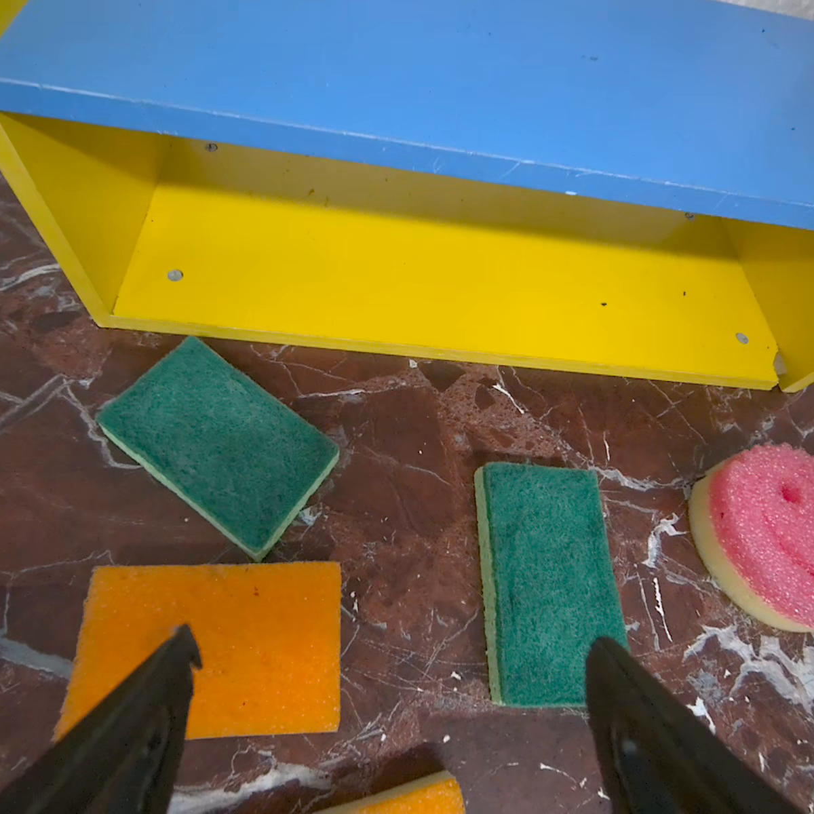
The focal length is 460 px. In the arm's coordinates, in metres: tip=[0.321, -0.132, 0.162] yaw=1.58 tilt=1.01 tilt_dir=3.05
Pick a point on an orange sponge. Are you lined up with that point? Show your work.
Orange sponge: at (262, 614)
Where the gripper would land, going straight down: (336, 685)
Gap right in the image: about -0.037 m
Gap up in the image: about 0.027 m
Image right, in the arm's axes = (cos(yaw), sin(yaw)) = (cos(1.58), sin(1.58)) = (-0.009, 1.000)
Image up, in the arm's axes = (-sin(yaw), cos(yaw)) = (-1.000, -0.009)
Move = gap right * image right + gap up * image up = -0.037 * (-0.009, 1.000) + 0.027 * (-1.000, -0.009) = (-0.027, -0.037) m
New position = tip + move = (0.321, -0.132) + (-0.027, -0.037) = (0.294, -0.169) m
Length of the move = sqrt((-0.027)^2 + (-0.037)^2) = 0.046 m
Lined up (within 0.02 m)? 0.046 >= 0.02, so no
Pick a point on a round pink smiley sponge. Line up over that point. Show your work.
Round pink smiley sponge: at (800, 549)
Where the gripper would land, going straight down: (336, 685)
Gap right in the image: about 0.258 m
Gap up in the image: about 0.059 m
Image right, in the arm's axes = (cos(yaw), sin(yaw)) = (cos(1.58), sin(1.58)) = (-0.009, 1.000)
Image up, in the arm's axes = (-sin(yaw), cos(yaw)) = (-1.000, -0.009)
Move = gap right * image right + gap up * image up = 0.258 * (-0.009, 1.000) + 0.059 * (-1.000, -0.009) = (-0.061, 0.257) m
New position = tip + move = (0.321, -0.132) + (-0.061, 0.257) = (0.260, 0.125) m
Length of the move = sqrt((-0.061)^2 + 0.257^2) = 0.264 m
Already lined up (within 0.02 m)? 0.264 >= 0.02, so no
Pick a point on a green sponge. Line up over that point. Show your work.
Green sponge: at (221, 442)
Where the gripper would land, going straight down: (336, 685)
Gap right in the image: about -0.069 m
Gap up in the image: about 0.110 m
Image right, in the arm's axes = (cos(yaw), sin(yaw)) = (cos(1.58), sin(1.58)) = (-0.009, 1.000)
Image up, in the arm's axes = (-sin(yaw), cos(yaw)) = (-1.000, -0.009)
Move = gap right * image right + gap up * image up = -0.069 * (-0.009, 1.000) + 0.110 * (-1.000, -0.009) = (-0.109, -0.070) m
New position = tip + move = (0.321, -0.132) + (-0.109, -0.070) = (0.212, -0.202) m
Length of the move = sqrt((-0.109)^2 + (-0.070)^2) = 0.130 m
Already lined up (within 0.02 m)? 0.130 >= 0.02, so no
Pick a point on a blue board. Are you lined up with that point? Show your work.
Blue board: at (696, 106)
Where the gripper would land, going straight down: (336, 685)
Gap right in the image: about 0.169 m
Gap up in the image: about 0.244 m
Image right, in the arm's axes = (cos(yaw), sin(yaw)) = (cos(1.58), sin(1.58)) = (-0.009, 1.000)
Image up, in the arm's axes = (-sin(yaw), cos(yaw)) = (-1.000, -0.009)
Move = gap right * image right + gap up * image up = 0.169 * (-0.009, 1.000) + 0.244 * (-1.000, -0.009) = (-0.246, 0.167) m
New position = tip + move = (0.321, -0.132) + (-0.246, 0.167) = (0.075, 0.035) m
Length of the move = sqrt((-0.246)^2 + 0.167^2) = 0.297 m
Lined up (within 0.02 m)? 0.297 >= 0.02, so no
